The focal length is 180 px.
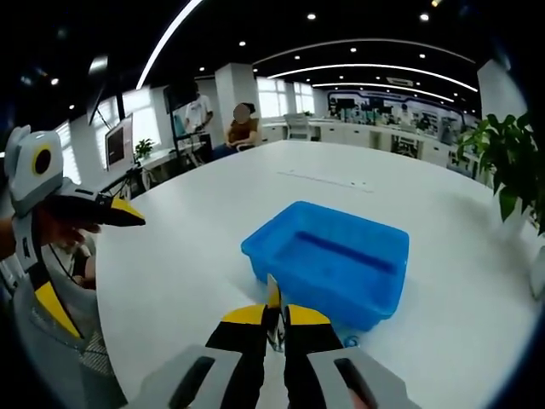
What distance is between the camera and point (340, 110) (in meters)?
3.752

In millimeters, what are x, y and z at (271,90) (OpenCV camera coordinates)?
(-98, -3377, 4024)

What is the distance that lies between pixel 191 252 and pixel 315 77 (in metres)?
5.967

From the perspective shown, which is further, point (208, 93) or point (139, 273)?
point (208, 93)

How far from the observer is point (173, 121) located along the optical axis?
1441 millimetres

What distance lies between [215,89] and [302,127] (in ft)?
9.115

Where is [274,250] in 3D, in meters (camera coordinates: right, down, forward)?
(0.000, 0.047, 0.237)

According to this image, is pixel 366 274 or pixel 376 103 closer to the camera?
pixel 366 274

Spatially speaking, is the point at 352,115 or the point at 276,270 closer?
the point at 276,270

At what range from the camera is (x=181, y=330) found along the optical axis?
0.497ft

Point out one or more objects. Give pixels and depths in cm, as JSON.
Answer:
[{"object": "washer", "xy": [349, 341], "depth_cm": 13.2}]

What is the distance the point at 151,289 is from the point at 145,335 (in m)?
0.077

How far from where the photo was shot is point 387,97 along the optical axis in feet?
12.001

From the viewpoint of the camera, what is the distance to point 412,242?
22.7cm

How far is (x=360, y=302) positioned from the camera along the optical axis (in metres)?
0.122

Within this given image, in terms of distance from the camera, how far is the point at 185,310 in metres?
0.175

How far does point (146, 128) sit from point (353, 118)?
488.1 centimetres

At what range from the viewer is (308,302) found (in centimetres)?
16.7
